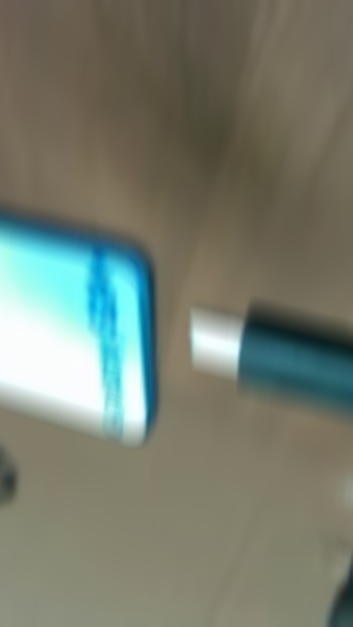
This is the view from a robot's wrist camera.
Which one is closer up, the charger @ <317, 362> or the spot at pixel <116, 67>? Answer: The charger @ <317, 362>
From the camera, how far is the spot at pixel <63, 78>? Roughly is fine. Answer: Approx. 0.59m
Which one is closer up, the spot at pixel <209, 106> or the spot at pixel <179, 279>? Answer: The spot at pixel <209, 106>
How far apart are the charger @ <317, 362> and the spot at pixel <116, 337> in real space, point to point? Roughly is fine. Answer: Approx. 0.12m
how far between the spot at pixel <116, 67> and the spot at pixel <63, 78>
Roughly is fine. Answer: Approx. 0.06m
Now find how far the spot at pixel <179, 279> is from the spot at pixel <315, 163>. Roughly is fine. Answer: Approx. 0.26m
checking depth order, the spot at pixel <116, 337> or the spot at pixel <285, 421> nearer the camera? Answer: The spot at pixel <116, 337>
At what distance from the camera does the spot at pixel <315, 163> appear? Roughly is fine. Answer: Approx. 0.51m
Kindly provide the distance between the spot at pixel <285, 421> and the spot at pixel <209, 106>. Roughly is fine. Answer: Approx. 0.47m
